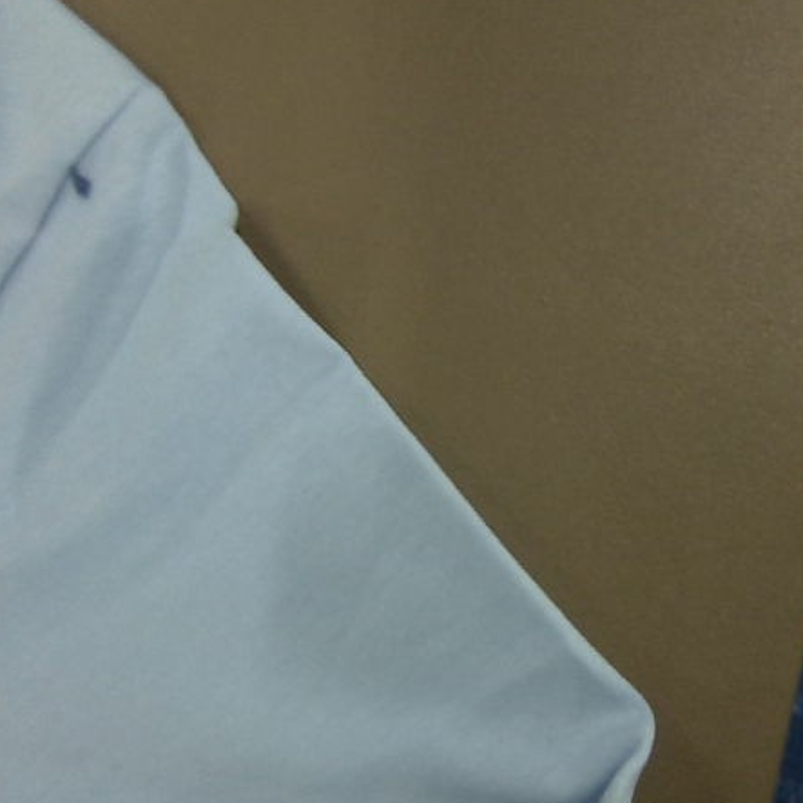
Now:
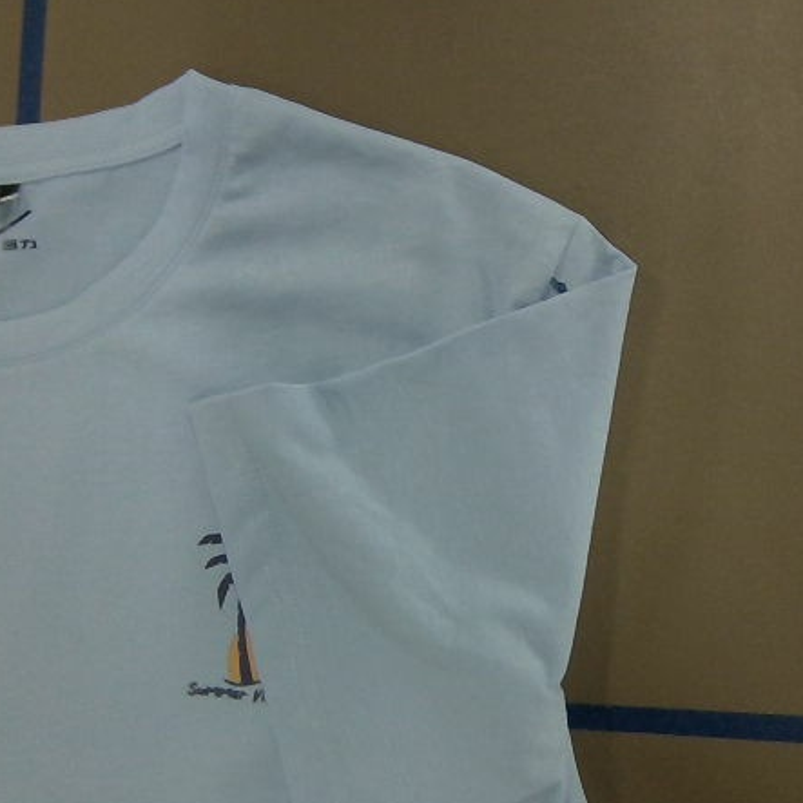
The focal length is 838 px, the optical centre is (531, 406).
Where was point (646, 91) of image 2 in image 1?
out of view
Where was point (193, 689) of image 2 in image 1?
out of view
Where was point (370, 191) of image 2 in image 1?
out of view
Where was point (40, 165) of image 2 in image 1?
out of view
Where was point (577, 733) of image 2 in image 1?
out of view
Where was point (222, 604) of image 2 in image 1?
out of view
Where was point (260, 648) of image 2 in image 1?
out of view
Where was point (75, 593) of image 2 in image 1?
out of view
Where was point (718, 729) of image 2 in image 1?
out of view
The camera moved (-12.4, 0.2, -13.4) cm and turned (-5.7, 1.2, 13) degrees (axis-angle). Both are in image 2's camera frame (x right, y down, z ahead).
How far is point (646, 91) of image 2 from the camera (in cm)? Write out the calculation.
Same point in image 1: out of view, so can't triangulate
Depth ≈ 32.1 cm
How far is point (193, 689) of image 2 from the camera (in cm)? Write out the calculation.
Same point in image 1: out of view, so can't triangulate
Depth ≈ 32.2 cm
